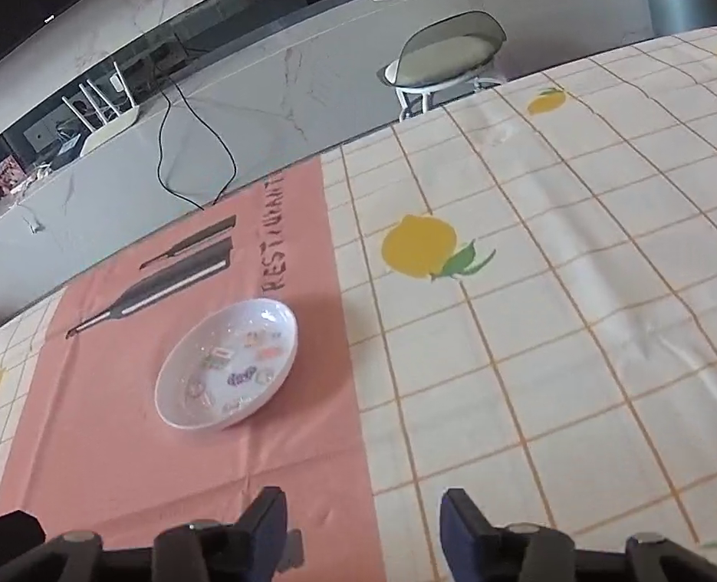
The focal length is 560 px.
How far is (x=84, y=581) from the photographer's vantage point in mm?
67

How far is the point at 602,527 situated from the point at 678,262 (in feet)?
0.493

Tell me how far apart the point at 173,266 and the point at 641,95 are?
406 mm

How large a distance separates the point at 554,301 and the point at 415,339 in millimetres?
76

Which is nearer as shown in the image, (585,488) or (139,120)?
(585,488)

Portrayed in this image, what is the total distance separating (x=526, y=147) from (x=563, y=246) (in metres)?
0.119

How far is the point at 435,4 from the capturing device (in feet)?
4.207

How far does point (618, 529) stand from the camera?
7.35 inches

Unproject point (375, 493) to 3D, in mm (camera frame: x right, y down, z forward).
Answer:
(7, 88, 242)

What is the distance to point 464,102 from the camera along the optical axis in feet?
1.614

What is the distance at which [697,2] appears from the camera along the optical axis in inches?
41.93

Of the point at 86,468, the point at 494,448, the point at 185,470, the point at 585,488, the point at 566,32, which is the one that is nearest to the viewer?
the point at 585,488

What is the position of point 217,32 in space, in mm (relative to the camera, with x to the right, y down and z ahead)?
(-397, -747, 1499)

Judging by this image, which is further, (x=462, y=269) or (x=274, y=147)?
(x=274, y=147)

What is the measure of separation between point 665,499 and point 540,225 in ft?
0.606

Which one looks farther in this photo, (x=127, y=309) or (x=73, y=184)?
(x=73, y=184)

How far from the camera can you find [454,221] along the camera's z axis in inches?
14.34

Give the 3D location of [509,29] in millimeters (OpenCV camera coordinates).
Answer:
(374, -671, 1321)

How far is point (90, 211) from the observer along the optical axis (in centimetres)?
149.9

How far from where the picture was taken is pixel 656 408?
0.713 feet

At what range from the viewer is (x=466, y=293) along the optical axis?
312mm

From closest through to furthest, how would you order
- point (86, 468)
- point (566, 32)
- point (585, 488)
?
point (585, 488) → point (86, 468) → point (566, 32)

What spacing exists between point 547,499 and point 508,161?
256mm
